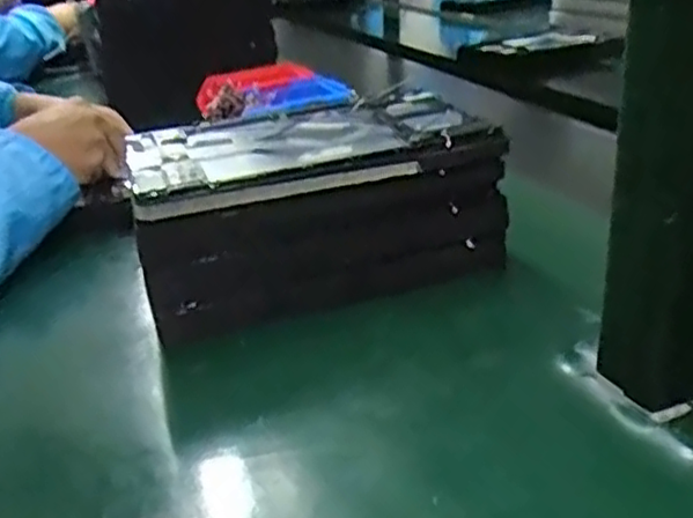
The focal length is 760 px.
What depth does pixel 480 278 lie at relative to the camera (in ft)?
1.763

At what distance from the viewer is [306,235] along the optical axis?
1.578 feet

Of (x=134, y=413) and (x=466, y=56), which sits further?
(x=466, y=56)

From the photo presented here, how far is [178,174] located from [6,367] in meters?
0.181

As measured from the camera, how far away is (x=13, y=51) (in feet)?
4.818

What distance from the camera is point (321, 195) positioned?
48.0cm

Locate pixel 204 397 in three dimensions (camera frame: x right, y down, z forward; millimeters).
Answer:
(-85, 83, 457)

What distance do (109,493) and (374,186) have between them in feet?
0.797

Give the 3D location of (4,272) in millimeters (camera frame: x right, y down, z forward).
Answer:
(-266, 10, 593)

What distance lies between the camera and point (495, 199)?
530 mm

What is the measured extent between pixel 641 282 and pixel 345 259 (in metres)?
0.190

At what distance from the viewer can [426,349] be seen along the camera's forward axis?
1.472ft

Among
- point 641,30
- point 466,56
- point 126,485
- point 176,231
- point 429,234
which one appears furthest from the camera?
point 466,56

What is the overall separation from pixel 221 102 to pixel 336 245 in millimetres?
405

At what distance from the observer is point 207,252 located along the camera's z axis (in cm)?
46.8

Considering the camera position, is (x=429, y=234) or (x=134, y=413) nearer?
(x=134, y=413)

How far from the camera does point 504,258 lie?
54.0cm

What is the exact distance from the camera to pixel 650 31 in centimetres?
32.9

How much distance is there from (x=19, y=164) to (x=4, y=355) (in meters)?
0.181

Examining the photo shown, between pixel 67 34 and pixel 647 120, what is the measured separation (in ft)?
4.908

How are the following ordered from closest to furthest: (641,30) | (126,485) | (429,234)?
1. (641,30)
2. (126,485)
3. (429,234)

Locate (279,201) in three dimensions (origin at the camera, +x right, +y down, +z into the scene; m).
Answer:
(-0.042, -0.036, 0.474)

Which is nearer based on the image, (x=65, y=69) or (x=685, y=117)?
(x=685, y=117)
